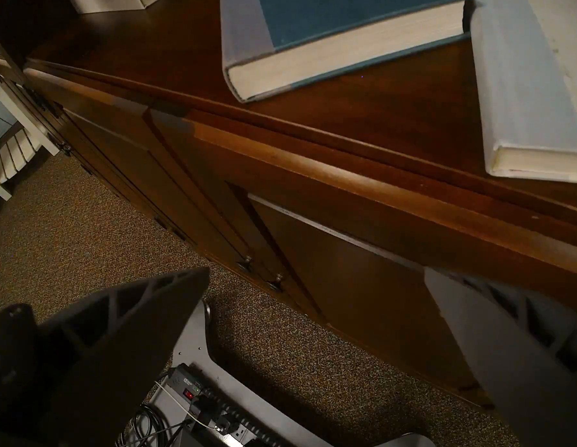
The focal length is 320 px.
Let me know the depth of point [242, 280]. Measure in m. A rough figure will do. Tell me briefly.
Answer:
Point [242, 280] is at a depth of 1.00 metres.
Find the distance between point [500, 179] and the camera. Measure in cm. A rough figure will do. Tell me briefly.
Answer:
From where the picture was taken, point [500, 179] is about 12 centimetres away.
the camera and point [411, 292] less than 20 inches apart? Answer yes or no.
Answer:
yes
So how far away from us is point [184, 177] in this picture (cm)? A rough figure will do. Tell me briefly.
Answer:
The z-distance from the camera to point [184, 177] is 33 centimetres.
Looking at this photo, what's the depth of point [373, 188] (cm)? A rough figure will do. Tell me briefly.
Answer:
From the lens, point [373, 188] is about 16 centimetres away.
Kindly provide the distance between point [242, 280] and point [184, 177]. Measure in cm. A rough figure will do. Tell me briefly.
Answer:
The estimated distance from point [184, 177] to point [242, 280] is 71 centimetres.
